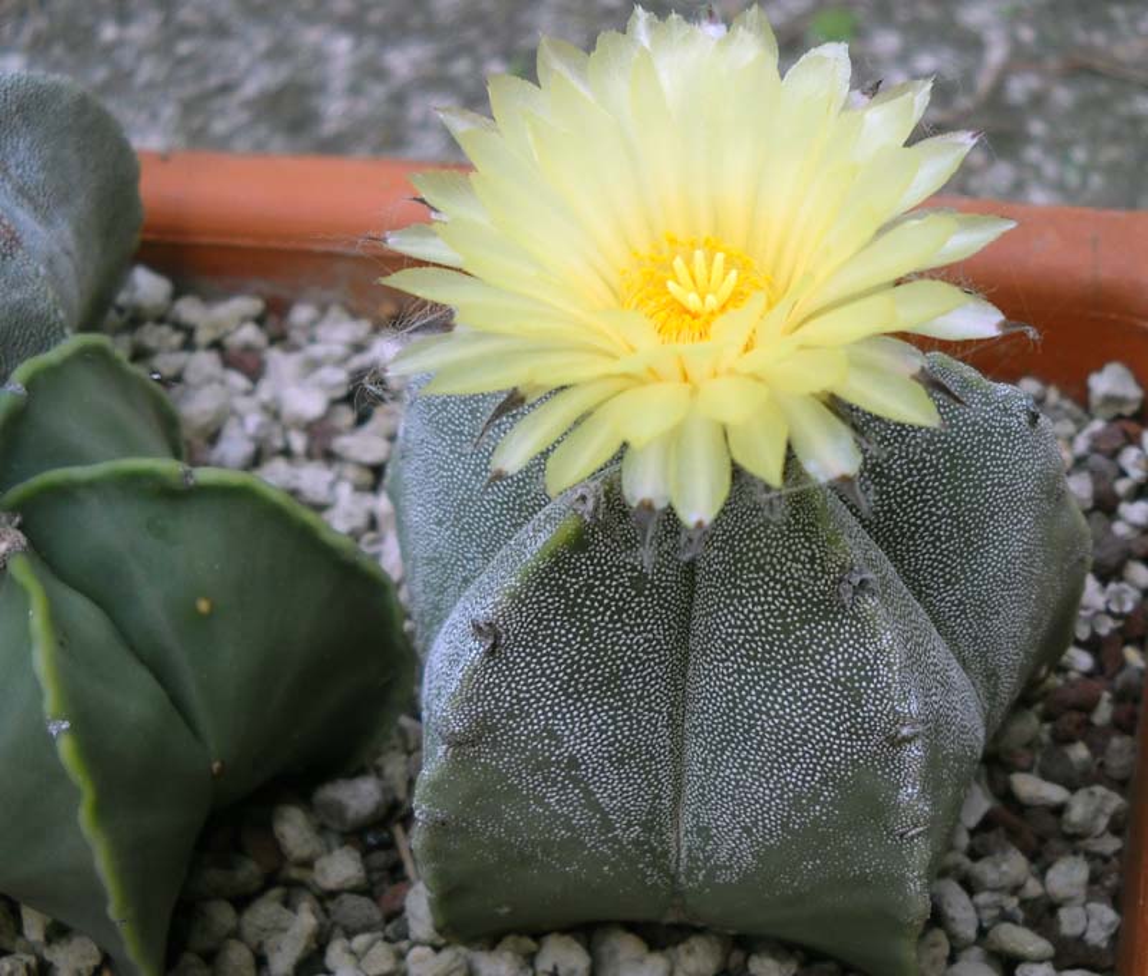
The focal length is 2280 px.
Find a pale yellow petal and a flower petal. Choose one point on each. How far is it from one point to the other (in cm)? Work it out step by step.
Pale yellow petal: at (520, 371), depth: about 24.1 cm
Flower petal: at (550, 422), depth: about 24.2 cm
Difference across the image: about 0.6 cm
Depth difference = 24.2 - 24.1 = 0.1 cm
Total distance = sqrt(difference across the image^2 + depth difference^2) = sqrt(0.6^2 + 0.1^2) = 0.6 cm
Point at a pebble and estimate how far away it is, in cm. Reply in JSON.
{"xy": [350, 803], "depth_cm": 33.3}
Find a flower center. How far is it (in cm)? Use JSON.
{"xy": [689, 286], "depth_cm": 25.3}
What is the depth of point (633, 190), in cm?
25.6
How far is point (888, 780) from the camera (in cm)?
26.5
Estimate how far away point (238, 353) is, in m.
0.411
